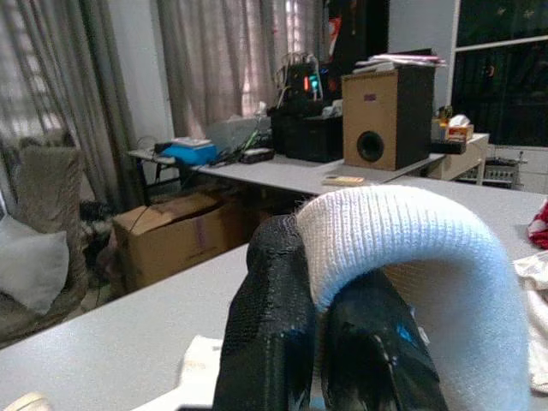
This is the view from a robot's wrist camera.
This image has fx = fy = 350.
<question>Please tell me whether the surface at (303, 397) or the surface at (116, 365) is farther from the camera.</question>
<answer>the surface at (116, 365)</answer>
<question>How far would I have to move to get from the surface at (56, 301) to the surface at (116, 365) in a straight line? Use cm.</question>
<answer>roughly 74.8 centimetres</answer>
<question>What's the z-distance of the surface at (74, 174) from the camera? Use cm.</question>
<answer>roughly 105.3 centimetres</answer>
